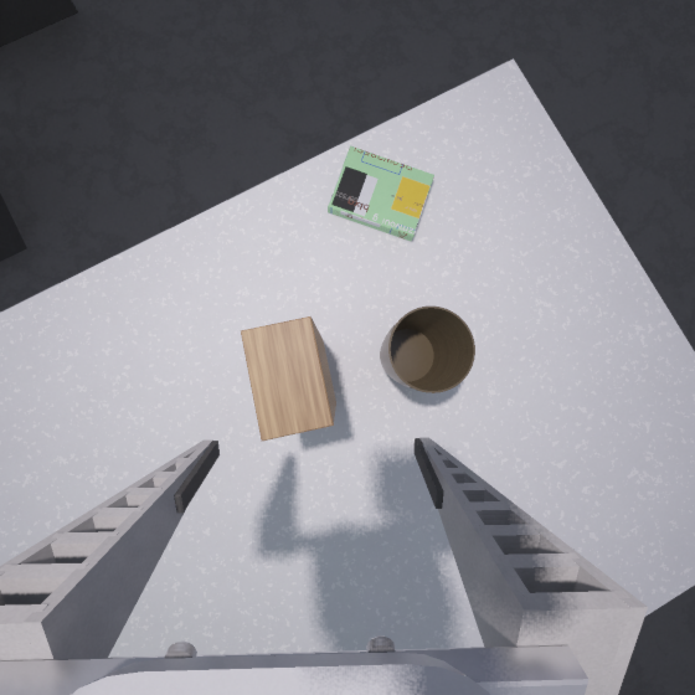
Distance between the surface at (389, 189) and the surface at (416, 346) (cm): 16.5
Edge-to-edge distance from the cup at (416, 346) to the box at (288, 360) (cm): 4.8
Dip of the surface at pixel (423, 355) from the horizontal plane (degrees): 0
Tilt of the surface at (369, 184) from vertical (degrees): 90
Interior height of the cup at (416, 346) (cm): 8.4
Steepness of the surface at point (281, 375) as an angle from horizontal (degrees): 0
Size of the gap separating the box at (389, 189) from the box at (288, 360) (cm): 12.9
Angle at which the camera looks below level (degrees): 85
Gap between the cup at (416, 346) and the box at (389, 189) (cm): 9.1
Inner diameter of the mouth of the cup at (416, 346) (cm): 6.2
